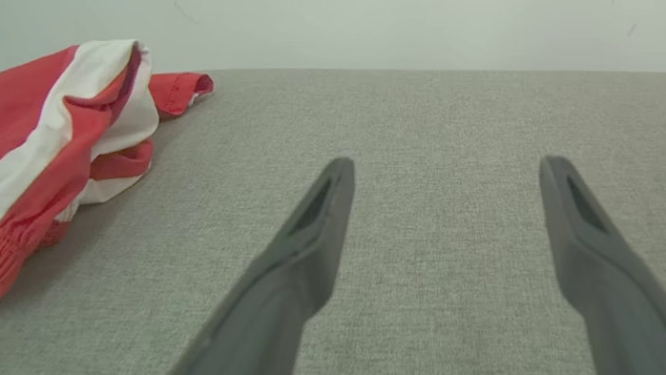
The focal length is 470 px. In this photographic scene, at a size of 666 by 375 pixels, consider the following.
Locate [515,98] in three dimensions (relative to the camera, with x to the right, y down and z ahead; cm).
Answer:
(15.0, -7.3, 35.5)

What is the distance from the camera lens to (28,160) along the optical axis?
0.805ft

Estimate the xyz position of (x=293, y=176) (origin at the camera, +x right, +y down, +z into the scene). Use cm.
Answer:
(-2.3, -0.8, 30.4)

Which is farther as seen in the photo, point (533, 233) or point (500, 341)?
point (533, 233)

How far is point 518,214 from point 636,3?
44.9 centimetres

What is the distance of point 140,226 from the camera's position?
0.956 feet

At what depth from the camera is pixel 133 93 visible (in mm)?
316

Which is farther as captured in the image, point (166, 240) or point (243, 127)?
point (243, 127)

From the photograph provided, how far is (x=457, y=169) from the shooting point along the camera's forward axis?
28.1 cm

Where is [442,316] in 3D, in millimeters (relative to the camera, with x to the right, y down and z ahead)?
(49, 58, 205)

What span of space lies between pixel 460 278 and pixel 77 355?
0.565 ft

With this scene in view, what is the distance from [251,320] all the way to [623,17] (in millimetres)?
624

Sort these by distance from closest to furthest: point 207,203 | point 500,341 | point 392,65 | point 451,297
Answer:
point 500,341, point 451,297, point 207,203, point 392,65

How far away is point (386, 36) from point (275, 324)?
0.569 metres

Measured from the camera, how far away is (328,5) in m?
0.588

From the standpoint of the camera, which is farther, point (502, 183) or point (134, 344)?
point (502, 183)

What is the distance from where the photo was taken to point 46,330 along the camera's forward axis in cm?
24.4

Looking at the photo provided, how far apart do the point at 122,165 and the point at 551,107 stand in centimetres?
30.3

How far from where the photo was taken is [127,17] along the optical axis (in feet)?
2.156

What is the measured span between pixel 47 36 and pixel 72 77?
48.6cm

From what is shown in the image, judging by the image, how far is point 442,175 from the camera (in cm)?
27.9

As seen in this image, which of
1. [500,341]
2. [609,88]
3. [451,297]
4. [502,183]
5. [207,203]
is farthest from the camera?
[609,88]

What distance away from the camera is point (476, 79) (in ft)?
1.321
